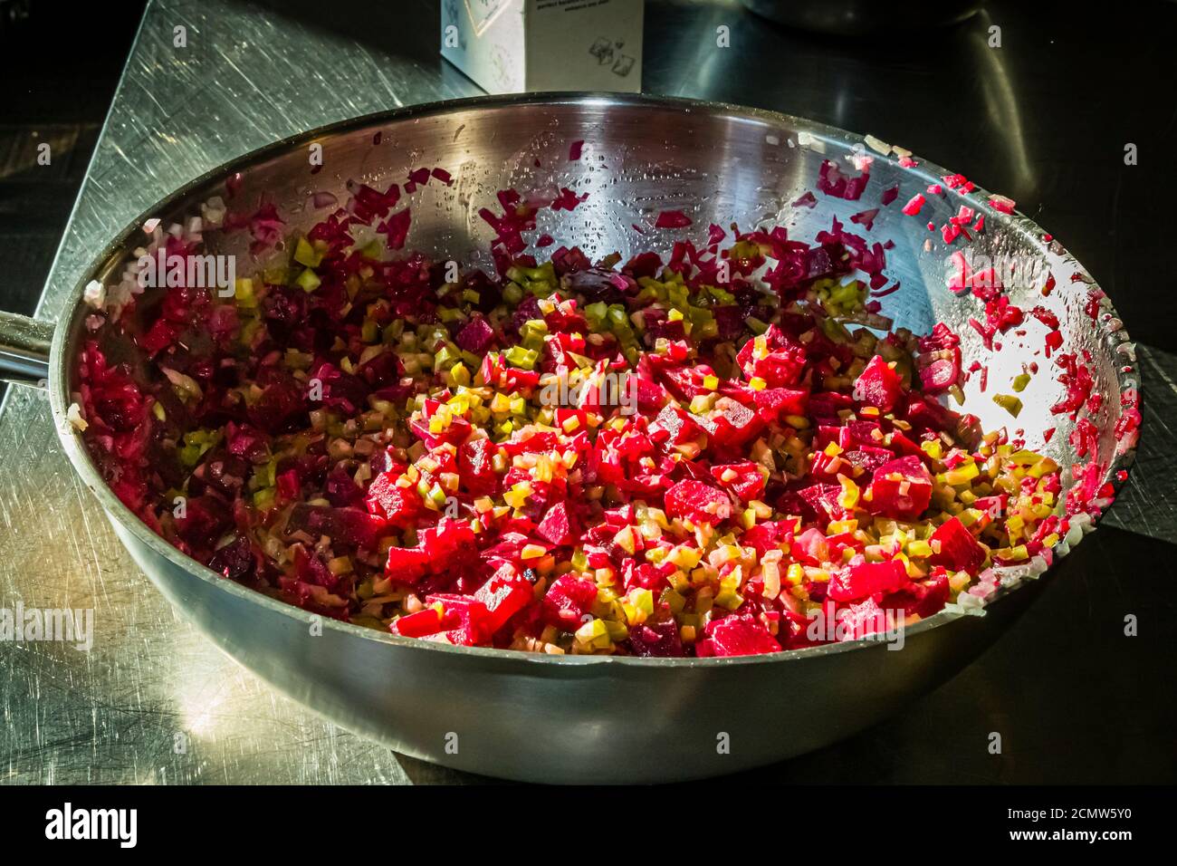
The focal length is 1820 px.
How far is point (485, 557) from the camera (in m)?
0.534
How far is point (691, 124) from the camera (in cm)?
60.5
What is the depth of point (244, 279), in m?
0.586
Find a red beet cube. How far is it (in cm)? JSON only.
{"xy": [738, 638], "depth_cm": 50.0}
